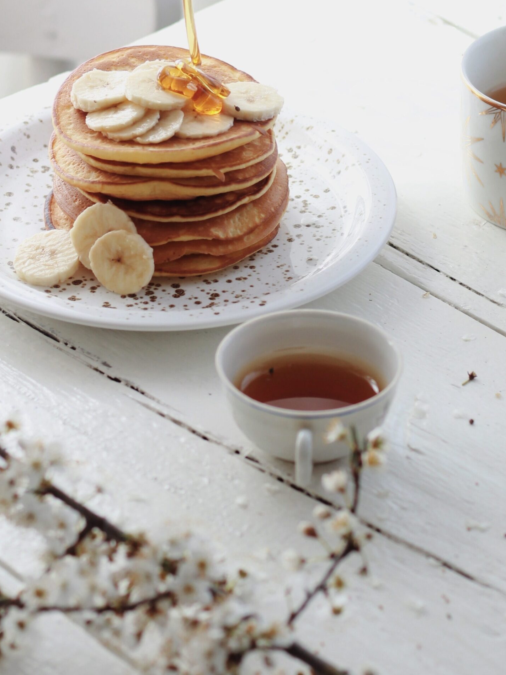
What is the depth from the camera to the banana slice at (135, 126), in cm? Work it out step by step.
Edge pixels: (110, 139), (159, 112)
True size across the view ~ 2.6 cm
Size in pixels = sqrt((159 - 110)**2 + (139 - 112)**2) = 56 px
Focal length ~ 2290 px
Depth = focal length * true size / size in pixels = 2290 * 2.6 / 56 = 106.3 cm
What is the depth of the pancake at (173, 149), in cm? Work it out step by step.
Edge pixels: (52, 120), (265, 122)
True size across the view ~ 9.7 cm
Size in pixels = sqrt((265 - 52)**2 + (122 - 120)**2) = 213 px
Depth = focal length * true size / size in pixels = 2290 * 9.7 / 213 = 104.3 cm
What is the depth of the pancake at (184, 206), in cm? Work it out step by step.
Edge pixels: (110, 201), (279, 165)
True size across the view ~ 8.0 cm
Size in pixels = sqrt((279 - 110)**2 + (201 - 165)**2) = 173 px
Depth = focal length * true size / size in pixels = 2290 * 8.0 / 173 = 105.9 cm
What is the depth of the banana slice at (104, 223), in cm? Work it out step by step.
Edge pixels: (78, 257), (130, 218)
True size across the view ~ 3.0 cm
Size in pixels = sqrt((130 - 78)**2 + (257 - 218)**2) = 65 px
Depth = focal length * true size / size in pixels = 2290 * 3.0 / 65 = 105.7 cm
